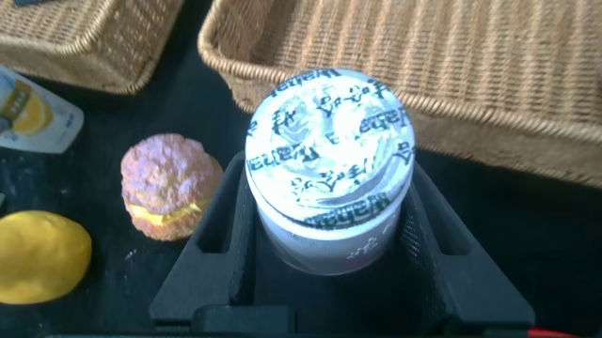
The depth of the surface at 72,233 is 9.3 inches.
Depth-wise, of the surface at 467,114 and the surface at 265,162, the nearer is the surface at 265,162.
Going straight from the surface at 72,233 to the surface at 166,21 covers 8.5 inches.
